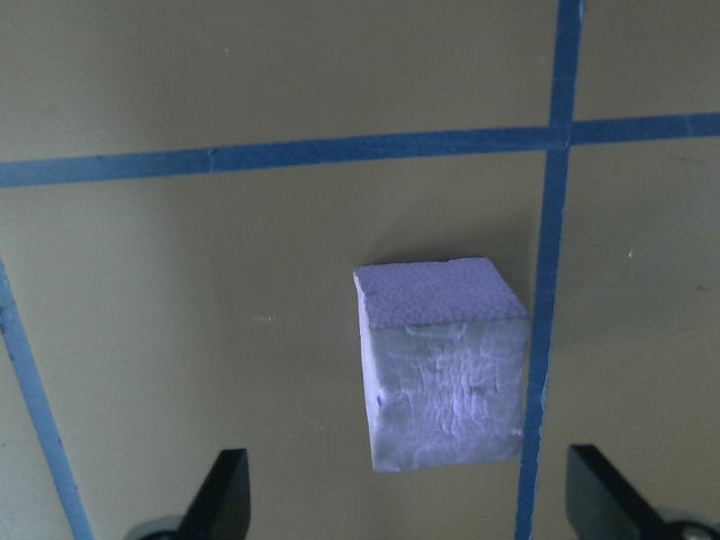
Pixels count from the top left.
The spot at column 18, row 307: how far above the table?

Approx. 0.0 in.

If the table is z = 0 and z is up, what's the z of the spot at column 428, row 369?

Approx. 2.4 in.

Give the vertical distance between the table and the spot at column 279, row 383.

Approx. 0.0 in.

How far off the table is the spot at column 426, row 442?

Approx. 2.4 in.

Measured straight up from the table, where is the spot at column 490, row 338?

Approx. 2.4 in.

